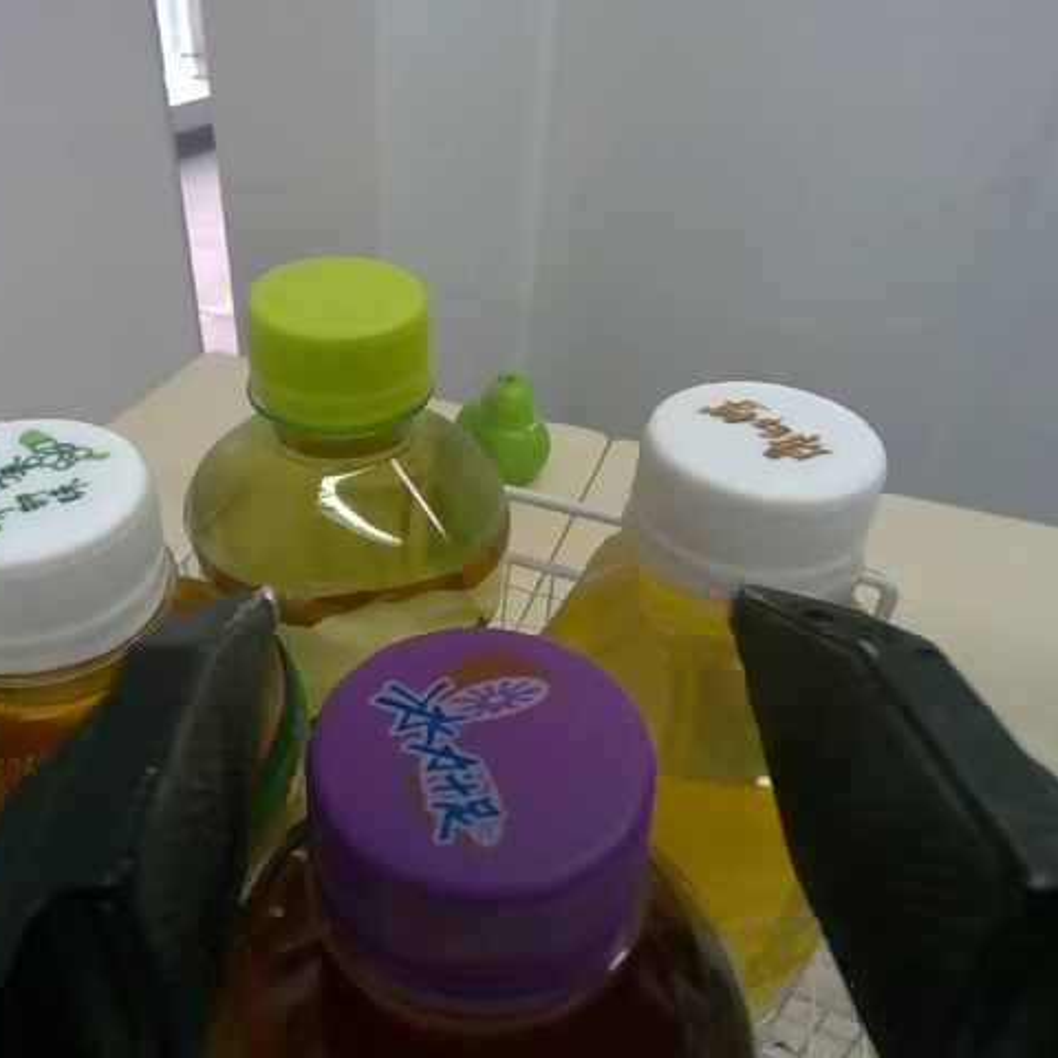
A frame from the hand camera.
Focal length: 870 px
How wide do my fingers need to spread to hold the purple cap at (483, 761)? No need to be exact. Approx. 3 cm.
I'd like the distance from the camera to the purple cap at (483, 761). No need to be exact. Approx. 8 cm.
